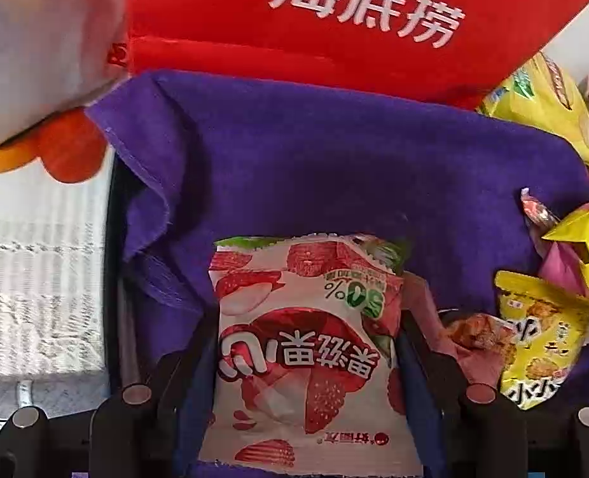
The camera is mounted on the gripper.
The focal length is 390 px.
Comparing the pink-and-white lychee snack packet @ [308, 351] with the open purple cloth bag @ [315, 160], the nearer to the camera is the pink-and-white lychee snack packet.
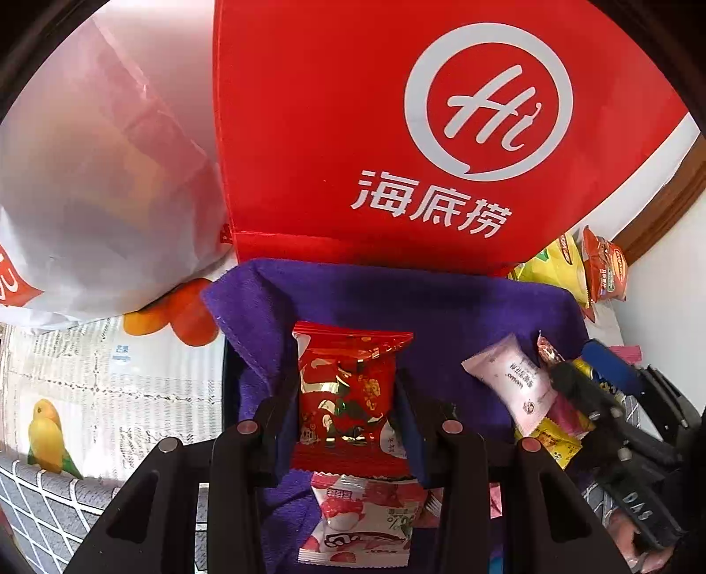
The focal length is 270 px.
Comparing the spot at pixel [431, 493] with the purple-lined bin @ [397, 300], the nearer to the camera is the spot at pixel [431, 493].
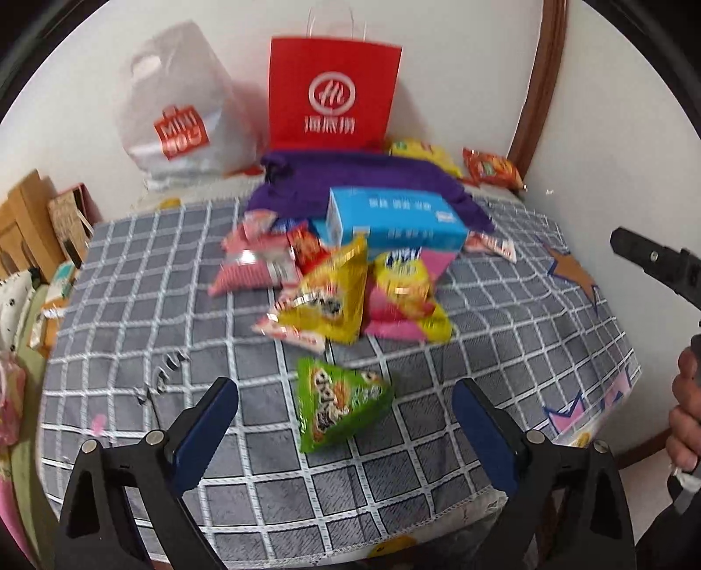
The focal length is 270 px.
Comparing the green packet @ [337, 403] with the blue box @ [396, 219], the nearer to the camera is the green packet.
